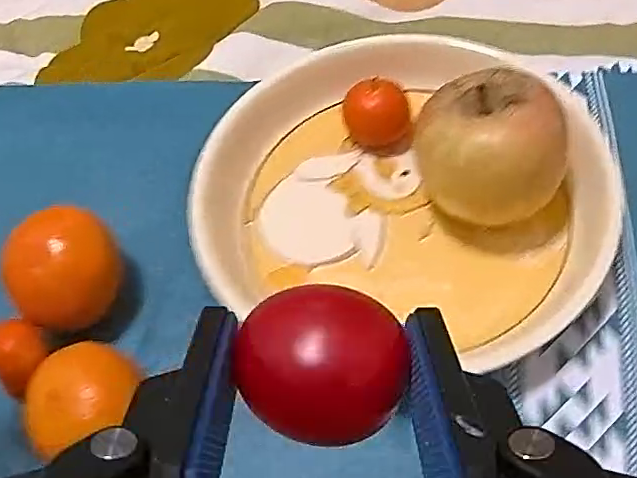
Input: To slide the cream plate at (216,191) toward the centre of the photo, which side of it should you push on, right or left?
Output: left
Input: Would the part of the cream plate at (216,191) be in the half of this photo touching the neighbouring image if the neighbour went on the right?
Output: no
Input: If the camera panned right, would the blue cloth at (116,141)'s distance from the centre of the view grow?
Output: yes
